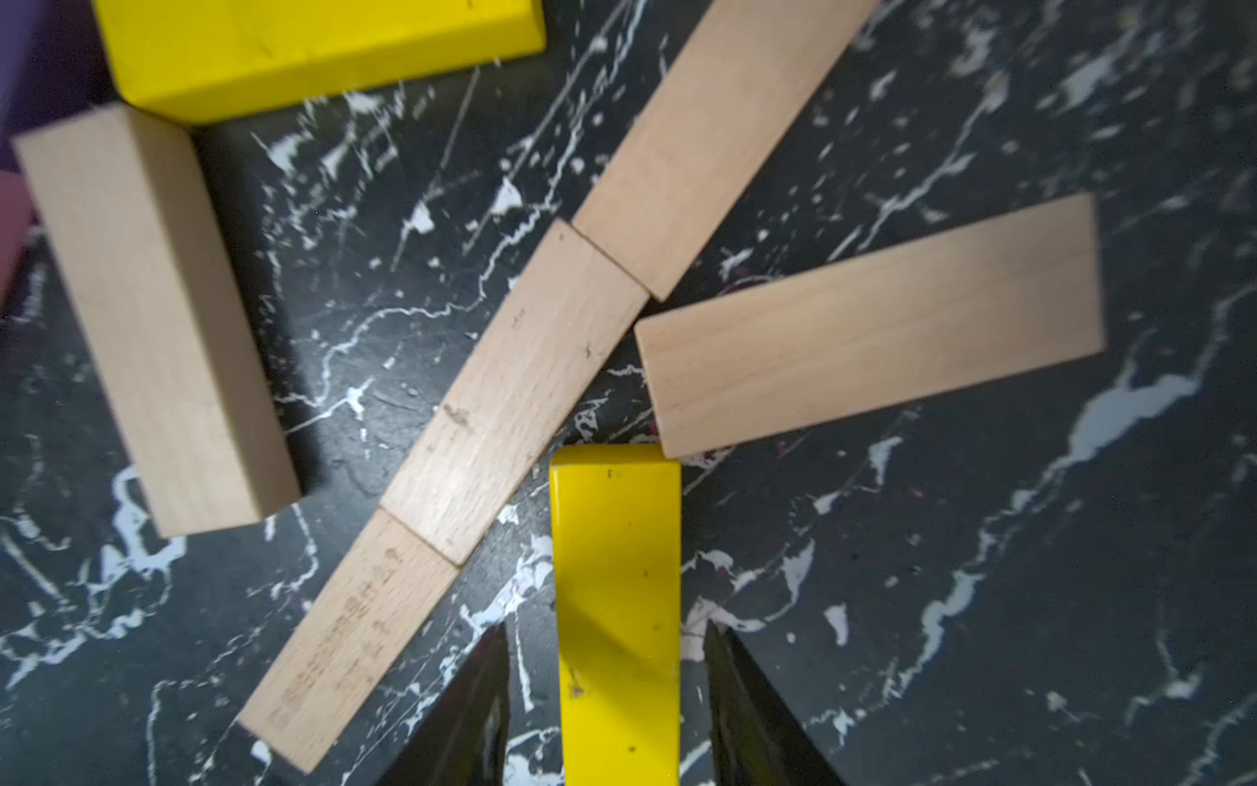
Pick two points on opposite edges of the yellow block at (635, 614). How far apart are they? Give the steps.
Real size ≈ 2.7 cm
Endpoints: (556, 614), (680, 614)
Size in the image = 680 − 556 = 124 px
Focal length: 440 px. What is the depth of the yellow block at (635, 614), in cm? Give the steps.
Depth = focal length × real size / size in the image = 440 × 2.7 / 124 = 9.6 cm
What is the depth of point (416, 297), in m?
0.110
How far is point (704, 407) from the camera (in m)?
0.096
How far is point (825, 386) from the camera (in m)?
0.094
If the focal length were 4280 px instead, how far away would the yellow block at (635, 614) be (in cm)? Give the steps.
Depth = focal length × real size / size in the image = 4280 × 2.7 / 124 = 93.2 cm
